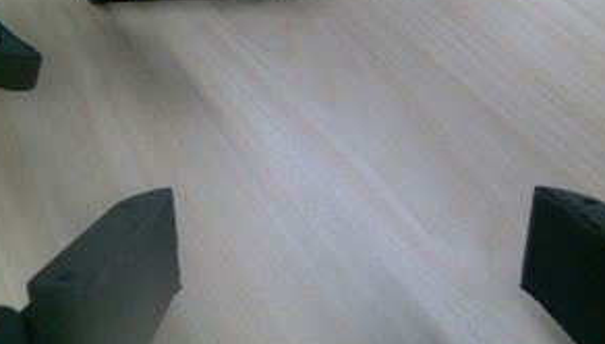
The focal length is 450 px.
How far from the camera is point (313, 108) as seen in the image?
0.206 meters

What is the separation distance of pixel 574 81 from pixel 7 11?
0.314m

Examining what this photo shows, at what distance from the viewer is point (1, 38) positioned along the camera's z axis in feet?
0.435

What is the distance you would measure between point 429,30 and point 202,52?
116 millimetres

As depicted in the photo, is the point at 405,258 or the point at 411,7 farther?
the point at 411,7

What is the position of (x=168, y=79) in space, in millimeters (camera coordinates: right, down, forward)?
(-66, -46, 227)

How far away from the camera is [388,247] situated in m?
0.167

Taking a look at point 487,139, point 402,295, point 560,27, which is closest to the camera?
point 402,295

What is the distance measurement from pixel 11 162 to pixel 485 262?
211 millimetres

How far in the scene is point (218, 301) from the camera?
0.536ft

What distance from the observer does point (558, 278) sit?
84mm

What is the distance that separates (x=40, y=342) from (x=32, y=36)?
257mm

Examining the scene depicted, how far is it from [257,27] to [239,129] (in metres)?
0.067

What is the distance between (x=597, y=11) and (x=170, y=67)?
0.702 feet

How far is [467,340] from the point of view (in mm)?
147

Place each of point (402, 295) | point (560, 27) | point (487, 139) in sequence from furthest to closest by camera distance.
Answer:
point (560, 27)
point (487, 139)
point (402, 295)

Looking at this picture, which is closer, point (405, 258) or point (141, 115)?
point (405, 258)

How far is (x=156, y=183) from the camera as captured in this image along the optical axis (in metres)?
0.195

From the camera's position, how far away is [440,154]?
0.186m

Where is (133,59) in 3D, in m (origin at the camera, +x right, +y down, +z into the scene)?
(-0.088, -0.059, 0.239)

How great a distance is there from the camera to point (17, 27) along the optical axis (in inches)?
10.42

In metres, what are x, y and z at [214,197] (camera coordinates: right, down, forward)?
(-0.036, 0.011, 0.187)

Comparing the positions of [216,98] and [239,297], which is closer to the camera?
[239,297]
